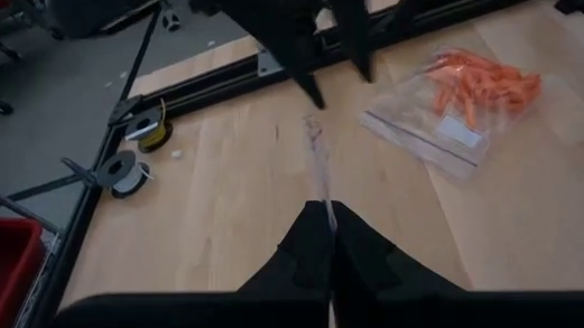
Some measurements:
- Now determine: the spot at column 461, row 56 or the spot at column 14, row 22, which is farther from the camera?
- The spot at column 14, row 22.
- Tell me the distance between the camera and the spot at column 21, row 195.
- 6.6 feet.
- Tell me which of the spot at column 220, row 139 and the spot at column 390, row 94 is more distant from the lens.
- The spot at column 220, row 139.
